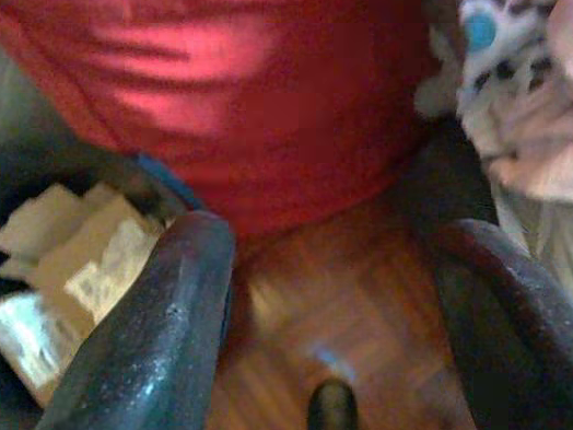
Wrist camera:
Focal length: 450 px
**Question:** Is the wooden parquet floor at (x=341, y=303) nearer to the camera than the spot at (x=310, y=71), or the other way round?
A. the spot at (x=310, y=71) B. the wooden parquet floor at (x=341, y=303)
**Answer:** A.

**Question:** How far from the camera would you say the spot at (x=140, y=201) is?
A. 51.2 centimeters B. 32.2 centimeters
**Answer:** A.

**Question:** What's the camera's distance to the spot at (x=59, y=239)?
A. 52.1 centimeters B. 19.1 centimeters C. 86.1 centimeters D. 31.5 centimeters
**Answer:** A.

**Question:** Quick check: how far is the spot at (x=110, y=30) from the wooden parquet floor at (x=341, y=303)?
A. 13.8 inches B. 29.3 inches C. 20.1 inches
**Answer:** C.

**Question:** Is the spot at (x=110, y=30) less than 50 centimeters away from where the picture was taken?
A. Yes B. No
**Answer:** A.

